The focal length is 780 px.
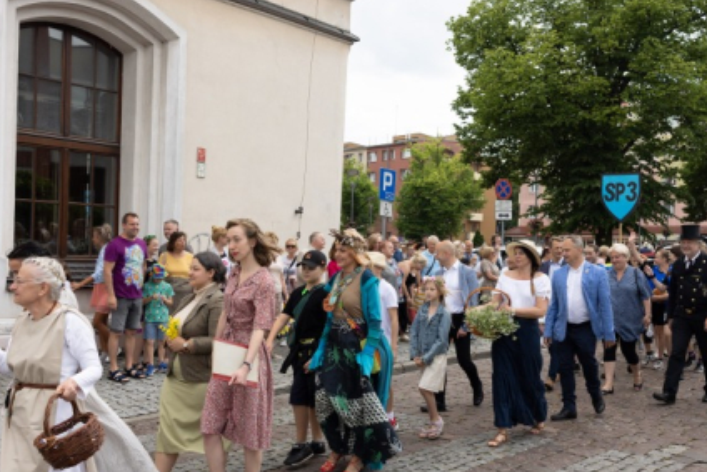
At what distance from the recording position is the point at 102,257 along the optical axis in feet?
31.5

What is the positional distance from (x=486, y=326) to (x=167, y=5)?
24.4 ft

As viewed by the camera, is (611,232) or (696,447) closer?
(696,447)

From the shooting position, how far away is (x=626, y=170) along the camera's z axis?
26182mm

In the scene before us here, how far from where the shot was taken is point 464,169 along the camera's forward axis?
7186 centimetres

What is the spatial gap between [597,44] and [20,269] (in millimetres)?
24068

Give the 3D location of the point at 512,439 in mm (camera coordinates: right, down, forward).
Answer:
(1519, 1943, 7360)

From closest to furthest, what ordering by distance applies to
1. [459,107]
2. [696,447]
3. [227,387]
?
[227,387]
[696,447]
[459,107]

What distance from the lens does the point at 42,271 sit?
12.9ft

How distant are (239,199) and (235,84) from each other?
189 cm

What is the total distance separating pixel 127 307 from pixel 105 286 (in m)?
0.37

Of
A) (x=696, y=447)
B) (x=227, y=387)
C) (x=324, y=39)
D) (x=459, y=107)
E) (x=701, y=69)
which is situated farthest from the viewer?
(x=459, y=107)

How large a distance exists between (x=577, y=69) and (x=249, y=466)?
76.1ft

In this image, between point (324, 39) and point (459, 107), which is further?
point (459, 107)

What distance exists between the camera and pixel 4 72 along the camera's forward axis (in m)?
9.89

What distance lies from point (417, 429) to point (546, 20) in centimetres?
2378

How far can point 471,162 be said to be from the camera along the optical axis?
30583mm

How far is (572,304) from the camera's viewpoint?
8.46 metres

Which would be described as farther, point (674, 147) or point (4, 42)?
point (674, 147)

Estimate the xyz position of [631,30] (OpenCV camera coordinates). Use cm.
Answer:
(867, -639, 2497)

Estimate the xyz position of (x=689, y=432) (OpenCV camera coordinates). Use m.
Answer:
(3.43, 2.01, 7.92)

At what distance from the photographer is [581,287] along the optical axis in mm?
8383

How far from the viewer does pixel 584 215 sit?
1032 inches
